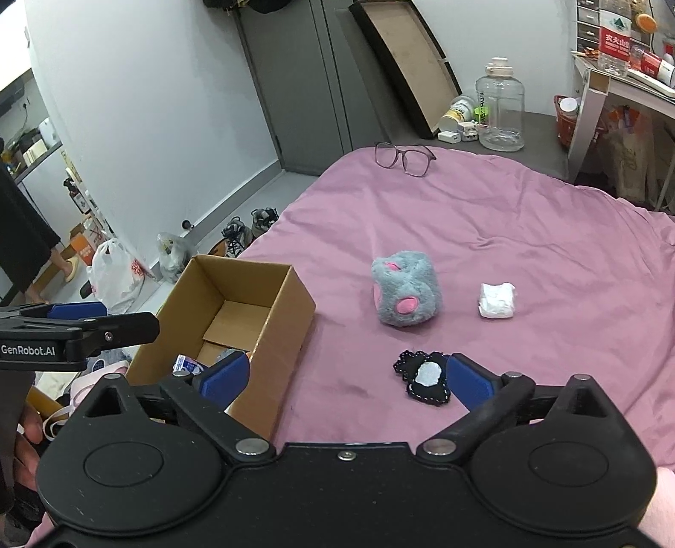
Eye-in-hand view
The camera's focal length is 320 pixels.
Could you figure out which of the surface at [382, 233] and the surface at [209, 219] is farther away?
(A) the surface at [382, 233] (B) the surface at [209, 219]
B
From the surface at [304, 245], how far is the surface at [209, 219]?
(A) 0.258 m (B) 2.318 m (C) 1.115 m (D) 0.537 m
C
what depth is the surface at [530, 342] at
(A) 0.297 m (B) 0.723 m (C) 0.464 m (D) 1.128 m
A
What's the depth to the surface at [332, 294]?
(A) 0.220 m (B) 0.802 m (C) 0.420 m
C
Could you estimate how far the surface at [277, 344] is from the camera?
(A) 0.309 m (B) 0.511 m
A
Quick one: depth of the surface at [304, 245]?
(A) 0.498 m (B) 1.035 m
A
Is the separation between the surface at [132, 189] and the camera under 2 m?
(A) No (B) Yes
B
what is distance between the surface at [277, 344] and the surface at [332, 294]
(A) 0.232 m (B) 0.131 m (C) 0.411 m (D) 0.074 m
B
